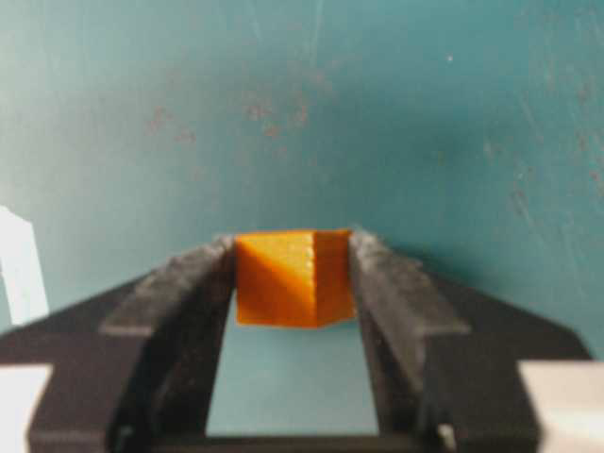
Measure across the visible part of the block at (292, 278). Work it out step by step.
Real size ≈ 2.7 cm
Edges: (237, 280), (348, 277)
Size in the image = √((348 - 237)² + (280 - 277)²) = 111 px
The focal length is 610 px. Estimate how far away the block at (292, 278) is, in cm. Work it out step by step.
Distance = focal length × real size / size in the image = 610 × 2.7 / 111 = 14.8 cm
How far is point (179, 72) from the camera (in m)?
0.180
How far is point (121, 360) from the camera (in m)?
0.082
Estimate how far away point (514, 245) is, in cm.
17.4
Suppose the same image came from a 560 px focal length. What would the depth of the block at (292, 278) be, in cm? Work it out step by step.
Distance = focal length × real size / size in the image = 560 × 2.7 / 111 = 13.6 cm
